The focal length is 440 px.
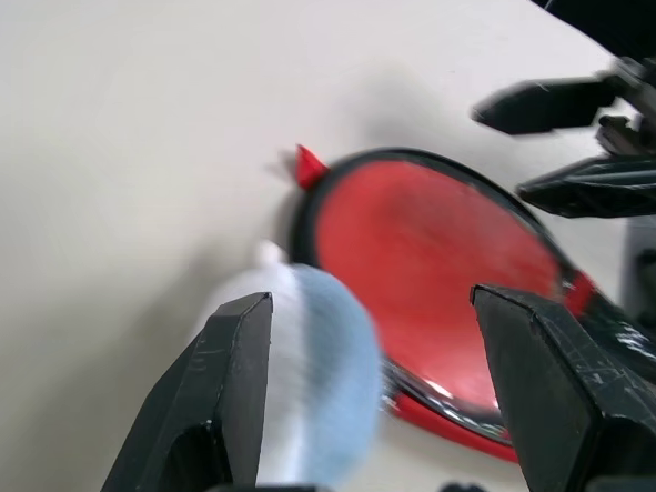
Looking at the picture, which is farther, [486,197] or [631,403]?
[486,197]

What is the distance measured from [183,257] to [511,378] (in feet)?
0.442

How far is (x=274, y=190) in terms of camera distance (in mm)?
215

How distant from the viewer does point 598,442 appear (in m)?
0.060

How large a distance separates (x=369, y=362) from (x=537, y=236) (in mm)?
197

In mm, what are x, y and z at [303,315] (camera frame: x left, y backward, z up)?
(8, -139, -22)

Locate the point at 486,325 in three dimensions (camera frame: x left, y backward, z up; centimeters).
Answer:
(-3.7, -10.1, -1.9)

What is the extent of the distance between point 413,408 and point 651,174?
126mm

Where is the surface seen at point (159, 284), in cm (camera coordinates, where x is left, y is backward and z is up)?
(6.4, -16.7, -1.5)

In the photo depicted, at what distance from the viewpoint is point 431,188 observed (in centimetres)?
26.8

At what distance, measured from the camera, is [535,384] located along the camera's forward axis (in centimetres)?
7.4

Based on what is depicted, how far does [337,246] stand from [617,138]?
0.146 m

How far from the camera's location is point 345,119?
26.6 cm

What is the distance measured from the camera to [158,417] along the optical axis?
0.062 m

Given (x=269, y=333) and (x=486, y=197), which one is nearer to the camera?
(x=269, y=333)

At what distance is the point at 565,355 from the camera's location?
2.68 inches

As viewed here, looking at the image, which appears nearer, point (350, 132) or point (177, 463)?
point (177, 463)

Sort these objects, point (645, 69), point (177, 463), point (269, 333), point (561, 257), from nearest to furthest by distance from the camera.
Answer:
point (177, 463) < point (269, 333) < point (645, 69) < point (561, 257)

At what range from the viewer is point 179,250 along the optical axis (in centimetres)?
17.9

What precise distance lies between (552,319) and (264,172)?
0.166 metres

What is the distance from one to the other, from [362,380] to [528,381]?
6.6 cm

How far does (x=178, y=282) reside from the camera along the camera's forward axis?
6.73 inches

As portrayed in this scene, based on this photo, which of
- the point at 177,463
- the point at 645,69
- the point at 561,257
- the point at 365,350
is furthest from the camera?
the point at 561,257
